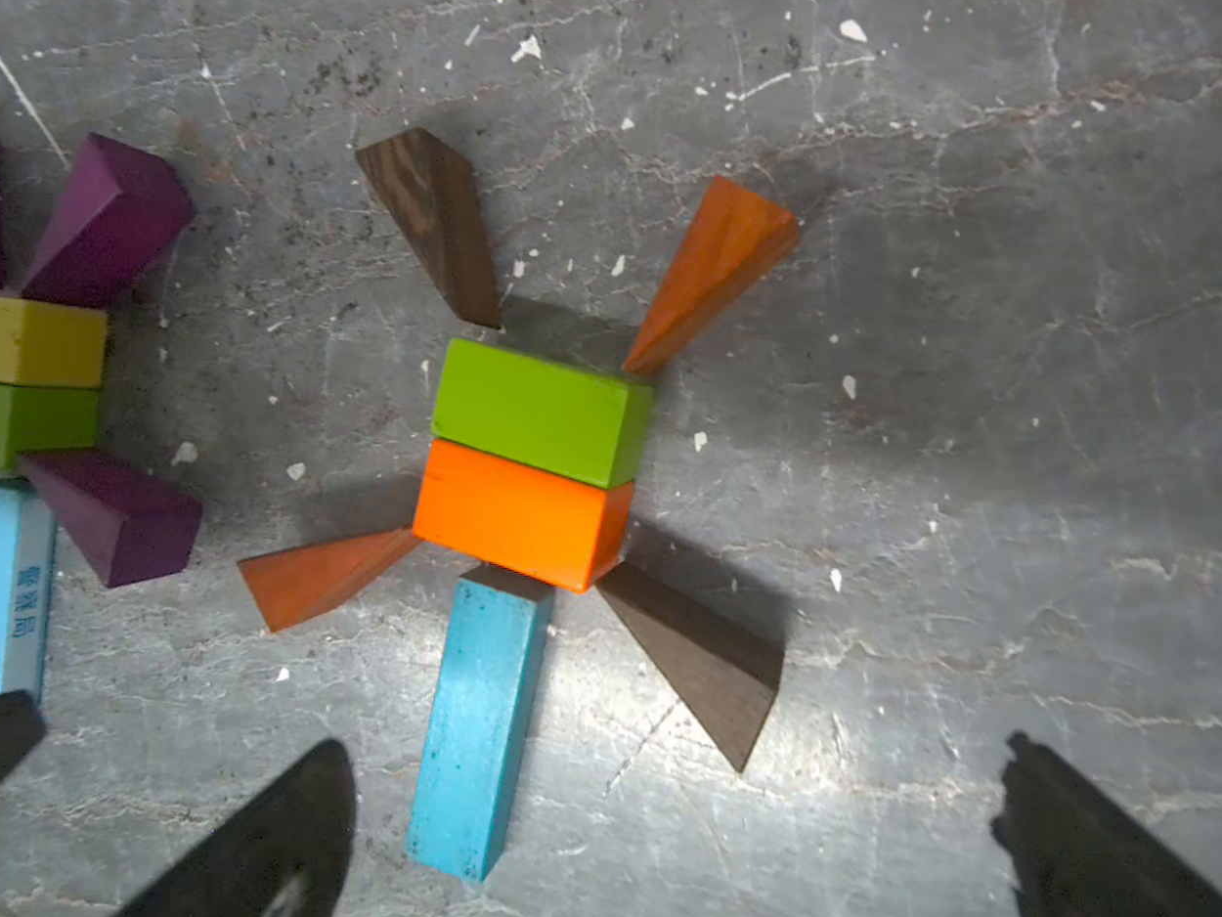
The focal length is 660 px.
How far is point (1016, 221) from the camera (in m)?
0.196
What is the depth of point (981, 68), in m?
0.199
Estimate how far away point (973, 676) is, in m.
0.196
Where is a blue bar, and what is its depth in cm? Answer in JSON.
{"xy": [5, 577], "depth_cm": 25.8}
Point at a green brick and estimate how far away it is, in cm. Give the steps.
Pixel: (559, 417)
Opposite edges: (528, 464), (554, 363)
Apparent span = sqrt((554 - 528)^2 + (464 - 363)^2) = 104 px
Real span: about 2.9 cm
Depth = focal length * real span / apparent span = 660 * 2.9 / 104 = 18.4 cm
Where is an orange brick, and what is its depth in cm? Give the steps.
Pixel: (526, 520)
Opposite edges: (509, 569), (532, 467)
Apparent span = sqrt((532 - 509)^2 + (569 - 467)^2) = 105 px
Real span: about 3.0 cm
Depth = focal length * real span / apparent span = 660 * 3.0 / 105 = 18.9 cm
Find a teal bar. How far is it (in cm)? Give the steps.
Pixel: (501, 601)
Opposite edges: (431, 712), (526, 732)
Apparent span = sqrt((526 - 431)^2 + (732 - 712)^2) = 97 px
Real span: about 3.2 cm
Depth = focal length * real span / apparent span = 660 * 3.2 / 97 = 21.8 cm
